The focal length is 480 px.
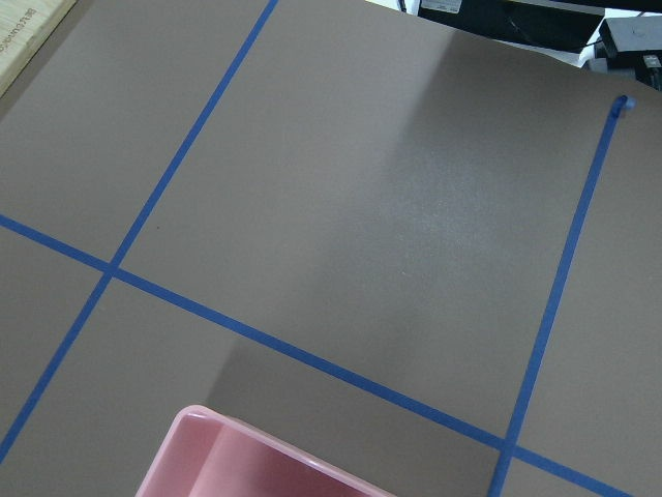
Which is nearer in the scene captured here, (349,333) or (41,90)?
(349,333)

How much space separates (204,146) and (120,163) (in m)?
0.091

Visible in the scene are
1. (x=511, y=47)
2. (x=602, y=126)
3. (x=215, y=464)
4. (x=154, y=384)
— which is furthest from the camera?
(x=511, y=47)

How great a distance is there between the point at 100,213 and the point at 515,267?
41.8 cm

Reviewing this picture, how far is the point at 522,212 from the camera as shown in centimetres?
47.2

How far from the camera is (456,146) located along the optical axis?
1.634 ft

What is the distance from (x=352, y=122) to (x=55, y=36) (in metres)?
0.371

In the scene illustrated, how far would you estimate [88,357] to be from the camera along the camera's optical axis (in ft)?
1.468

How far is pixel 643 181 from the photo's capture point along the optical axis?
18.77 inches

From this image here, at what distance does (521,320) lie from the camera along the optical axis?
0.440m

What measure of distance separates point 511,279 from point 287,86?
312 millimetres

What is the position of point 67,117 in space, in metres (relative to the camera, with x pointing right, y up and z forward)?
(-0.293, 0.144, 0.530)

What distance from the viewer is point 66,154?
515 millimetres

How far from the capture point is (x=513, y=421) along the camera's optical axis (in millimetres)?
414

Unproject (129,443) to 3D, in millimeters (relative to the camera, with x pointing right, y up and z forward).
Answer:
(-179, -174, 422)

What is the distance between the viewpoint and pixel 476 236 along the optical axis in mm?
467

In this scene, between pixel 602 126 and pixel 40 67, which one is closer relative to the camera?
pixel 602 126

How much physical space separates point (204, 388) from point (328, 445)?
12.2 centimetres

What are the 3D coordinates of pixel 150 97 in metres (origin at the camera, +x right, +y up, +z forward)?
(-0.203, 0.166, 0.533)

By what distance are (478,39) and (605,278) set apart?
0.292 m

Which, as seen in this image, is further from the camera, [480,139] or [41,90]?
[41,90]

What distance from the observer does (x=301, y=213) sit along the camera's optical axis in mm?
482

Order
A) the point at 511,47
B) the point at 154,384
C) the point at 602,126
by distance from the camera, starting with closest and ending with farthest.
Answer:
the point at 154,384, the point at 602,126, the point at 511,47
